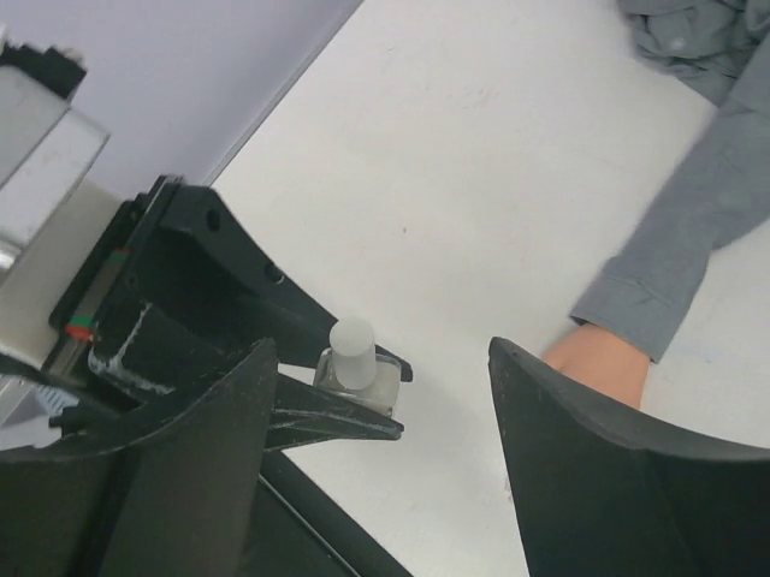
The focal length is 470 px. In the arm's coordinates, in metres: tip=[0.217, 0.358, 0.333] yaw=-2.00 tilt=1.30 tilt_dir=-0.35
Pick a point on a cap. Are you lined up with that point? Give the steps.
Cap: pixel (354, 338)
Where the gripper would land, going straight down: (487, 444)
Gap right in the picture ≈ -0.013 m
Gap up in the picture ≈ 0.008 m
Picture right, in the arm's axes = (cos(yaw), sin(yaw)) = (cos(-2.00), sin(-2.00)) = (-0.416, -0.909)
Picture up, in the arm's axes = (-sin(yaw), cos(yaw)) = (0.909, -0.416)
Move = gap right · picture right + gap up · picture up = -0.013 · (-0.416, -0.909) + 0.008 · (0.909, -0.416) = (0.013, 0.008) m
Target = tip + move = (0.217, 0.358) + (0.013, 0.008) = (0.230, 0.366) m
Length of the move = √(0.013² + 0.008²) = 0.015 m
Lined up (within 0.02 m)? 0.015 < 0.02, so yes
